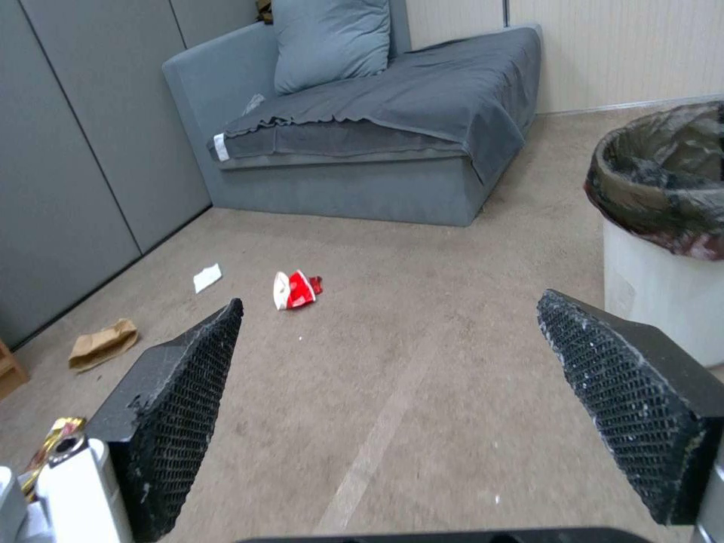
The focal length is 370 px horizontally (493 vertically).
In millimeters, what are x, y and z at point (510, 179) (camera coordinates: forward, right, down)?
(1224, 502, -243)

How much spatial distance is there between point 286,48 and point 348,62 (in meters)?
0.383

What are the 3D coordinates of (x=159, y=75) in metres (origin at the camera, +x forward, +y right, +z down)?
(1.565, -0.854, -0.648)

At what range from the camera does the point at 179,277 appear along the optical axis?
136.4 centimetres

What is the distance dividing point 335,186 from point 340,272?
329mm

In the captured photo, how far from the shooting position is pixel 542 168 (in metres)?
1.224

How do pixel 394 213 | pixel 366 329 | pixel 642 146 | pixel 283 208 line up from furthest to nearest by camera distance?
pixel 283 208, pixel 394 213, pixel 366 329, pixel 642 146

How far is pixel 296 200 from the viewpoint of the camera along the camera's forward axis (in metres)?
1.491

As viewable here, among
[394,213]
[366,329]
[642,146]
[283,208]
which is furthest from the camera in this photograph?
[283,208]

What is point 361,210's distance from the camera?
4.286 ft

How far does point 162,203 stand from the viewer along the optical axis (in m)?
1.630

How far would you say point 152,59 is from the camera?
1.534 metres

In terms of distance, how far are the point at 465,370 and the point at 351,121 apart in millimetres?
675

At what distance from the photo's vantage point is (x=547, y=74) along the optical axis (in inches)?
57.96

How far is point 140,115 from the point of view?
1.521 metres

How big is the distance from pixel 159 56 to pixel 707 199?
1802mm

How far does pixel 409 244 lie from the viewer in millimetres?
1109

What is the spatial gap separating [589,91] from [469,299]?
1.019 m

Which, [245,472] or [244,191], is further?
[244,191]

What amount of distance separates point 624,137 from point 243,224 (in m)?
1.326

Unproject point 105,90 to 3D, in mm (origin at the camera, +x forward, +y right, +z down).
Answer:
(1413, -978, -542)

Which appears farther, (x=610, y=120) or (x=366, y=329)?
(x=610, y=120)

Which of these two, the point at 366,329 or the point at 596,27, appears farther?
the point at 596,27
